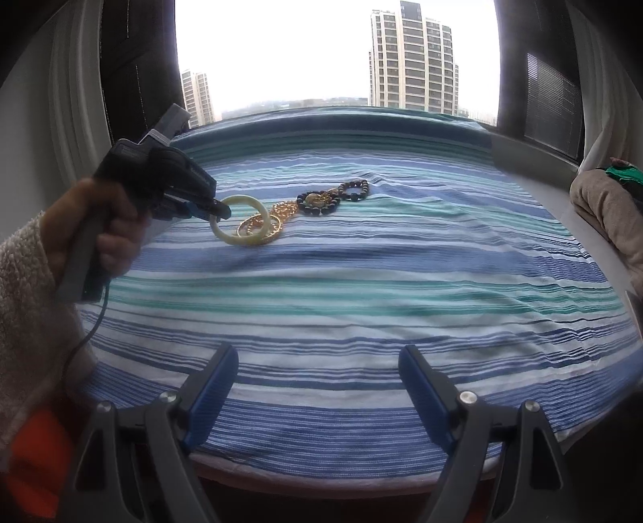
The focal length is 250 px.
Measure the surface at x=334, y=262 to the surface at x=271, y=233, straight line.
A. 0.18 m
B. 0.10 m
B.
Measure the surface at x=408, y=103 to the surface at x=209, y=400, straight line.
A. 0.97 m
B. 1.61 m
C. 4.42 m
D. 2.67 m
A.
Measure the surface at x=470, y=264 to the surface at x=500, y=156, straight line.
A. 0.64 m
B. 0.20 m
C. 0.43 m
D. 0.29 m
A.
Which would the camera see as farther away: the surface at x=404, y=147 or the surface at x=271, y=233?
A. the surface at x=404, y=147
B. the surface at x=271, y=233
A.
